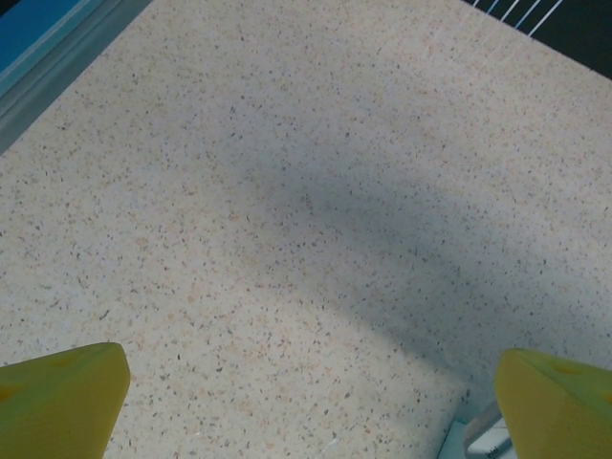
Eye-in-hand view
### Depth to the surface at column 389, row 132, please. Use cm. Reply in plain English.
From where the picture was taken, the surface at column 389, row 132 is about 34.7 centimetres away.

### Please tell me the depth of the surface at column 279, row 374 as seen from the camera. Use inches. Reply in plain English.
The estimated depth of the surface at column 279, row 374 from the camera is 10.2 inches.

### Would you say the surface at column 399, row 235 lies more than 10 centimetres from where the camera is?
Yes

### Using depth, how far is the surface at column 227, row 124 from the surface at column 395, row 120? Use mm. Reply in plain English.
The straight-line distance between the surface at column 227, row 124 and the surface at column 395, row 120 is 157 millimetres.

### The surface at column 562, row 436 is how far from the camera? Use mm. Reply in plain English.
The surface at column 562, row 436 lies at roughly 70 millimetres from the camera.

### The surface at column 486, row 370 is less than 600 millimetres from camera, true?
Yes

